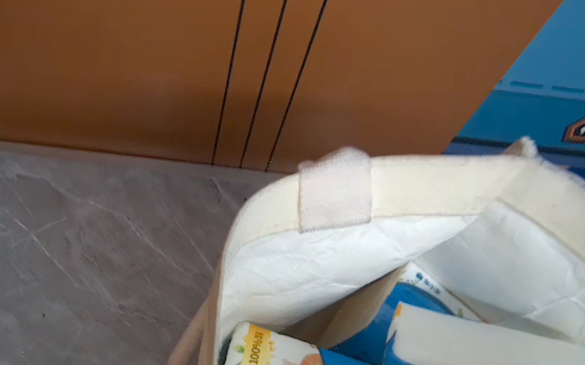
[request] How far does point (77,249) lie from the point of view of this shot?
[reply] 440 mm
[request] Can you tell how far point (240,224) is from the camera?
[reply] 206 mm
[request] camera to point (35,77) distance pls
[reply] 452 mm
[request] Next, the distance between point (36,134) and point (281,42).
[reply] 317 mm
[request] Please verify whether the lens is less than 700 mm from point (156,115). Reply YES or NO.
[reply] YES
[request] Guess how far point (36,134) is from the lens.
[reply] 509 mm
